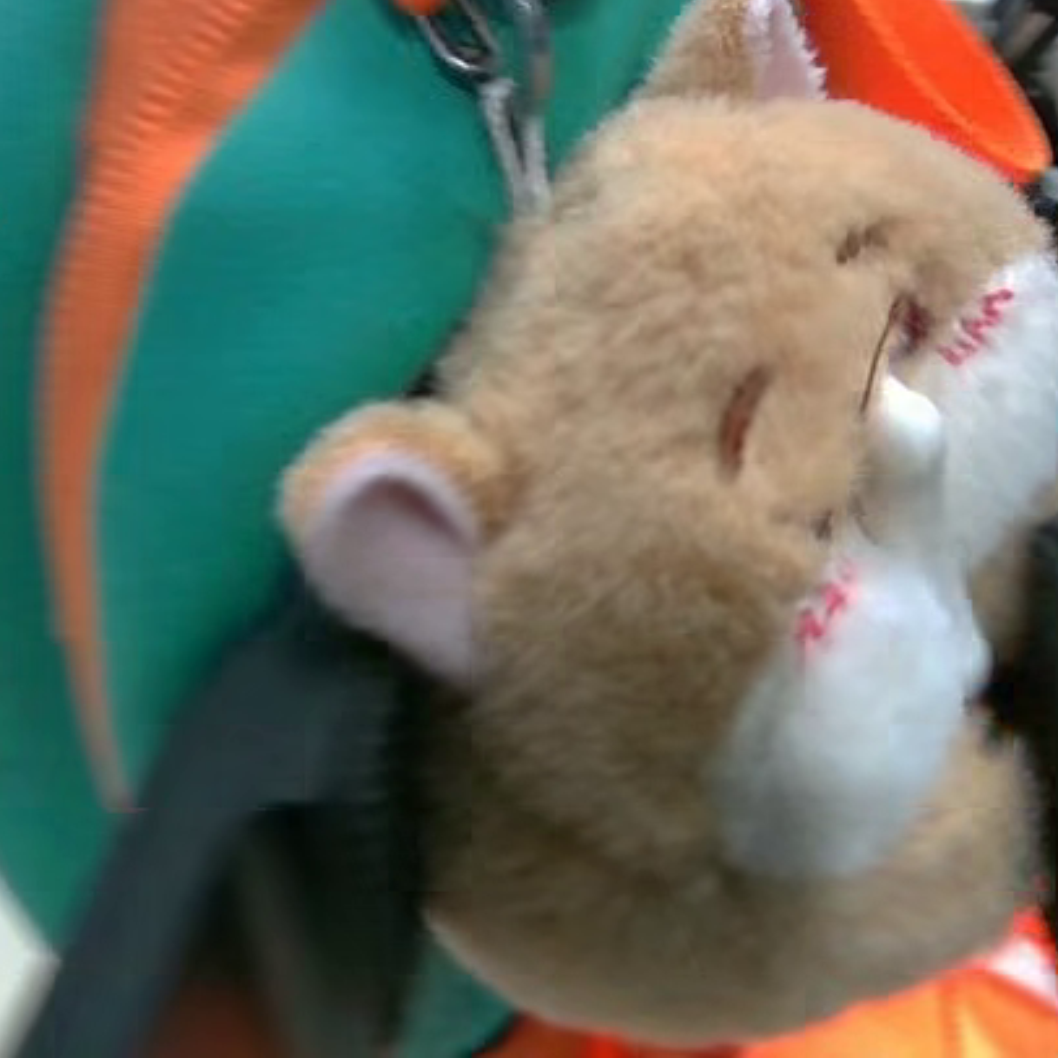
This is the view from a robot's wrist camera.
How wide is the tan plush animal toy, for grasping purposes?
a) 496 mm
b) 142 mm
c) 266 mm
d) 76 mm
d) 76 mm
